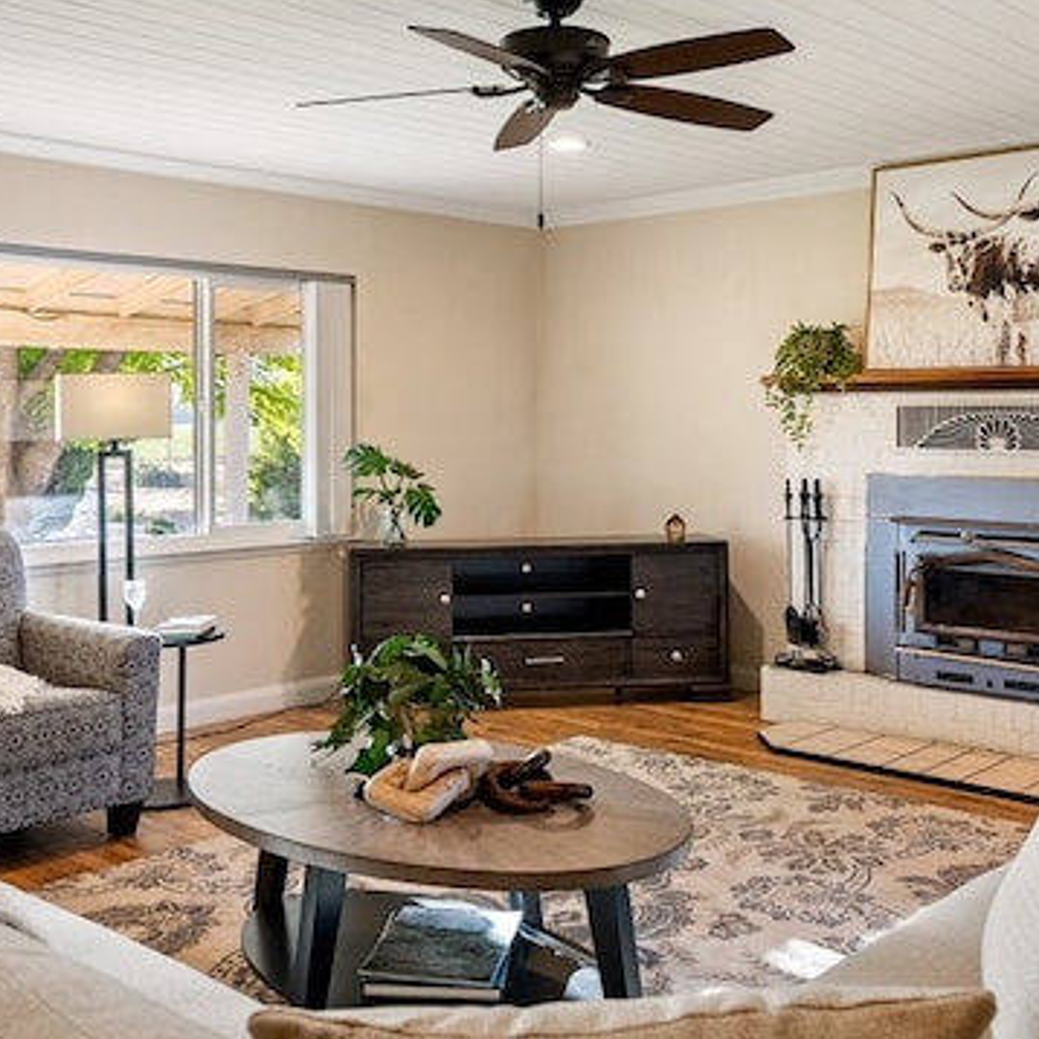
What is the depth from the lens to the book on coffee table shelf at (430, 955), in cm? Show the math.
Opposite edges: (372, 946), (509, 954)
Real size across the view: about 27.0 cm
Apparent size = sqrt((509 - 372)^2 + (954 - 946)^2) = 137 px
Focal length: about 1280 px
Depth = focal length * real size / apparent size = 1280 * 27.0 / 137 = 252.3 cm
